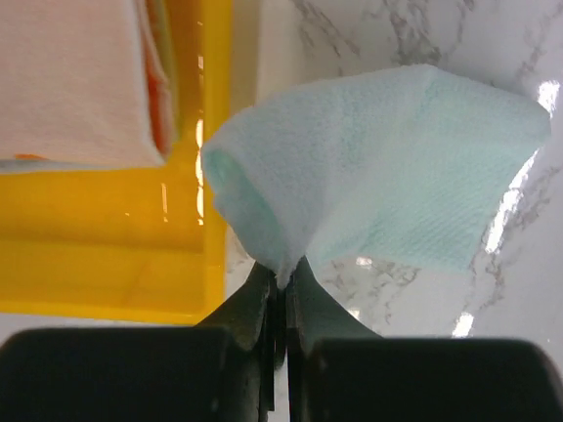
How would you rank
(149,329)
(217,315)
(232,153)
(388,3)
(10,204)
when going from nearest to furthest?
(149,329) → (217,315) → (232,153) → (388,3) → (10,204)

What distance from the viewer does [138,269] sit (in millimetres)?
273

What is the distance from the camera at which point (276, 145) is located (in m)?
0.136

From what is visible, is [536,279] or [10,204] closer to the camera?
[10,204]

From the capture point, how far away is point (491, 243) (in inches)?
11.43

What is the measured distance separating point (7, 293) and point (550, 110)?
1.211 feet

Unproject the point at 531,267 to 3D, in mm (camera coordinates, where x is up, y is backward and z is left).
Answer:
(-45, -300, -199)

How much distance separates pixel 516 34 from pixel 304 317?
236 millimetres

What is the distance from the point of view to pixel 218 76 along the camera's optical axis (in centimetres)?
18.6

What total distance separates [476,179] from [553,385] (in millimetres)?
239

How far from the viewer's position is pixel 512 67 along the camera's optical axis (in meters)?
0.234

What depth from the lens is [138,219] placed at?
282 millimetres

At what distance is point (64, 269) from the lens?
0.266 metres

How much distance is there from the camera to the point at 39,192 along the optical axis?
0.274 metres

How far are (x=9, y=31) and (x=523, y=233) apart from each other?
341 millimetres

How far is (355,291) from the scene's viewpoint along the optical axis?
0.312 metres

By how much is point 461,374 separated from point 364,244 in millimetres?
225

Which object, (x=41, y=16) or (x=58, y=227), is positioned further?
(x=58, y=227)

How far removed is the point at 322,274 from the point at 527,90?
190 millimetres

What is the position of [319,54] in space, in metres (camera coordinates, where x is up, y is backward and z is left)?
(0.095, -0.232, -0.023)

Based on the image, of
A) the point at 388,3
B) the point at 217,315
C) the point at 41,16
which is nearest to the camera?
the point at 217,315

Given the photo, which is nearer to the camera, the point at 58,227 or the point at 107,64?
the point at 107,64

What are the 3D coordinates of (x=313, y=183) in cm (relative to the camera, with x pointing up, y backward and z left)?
(1.0, -13.9, -1.1)
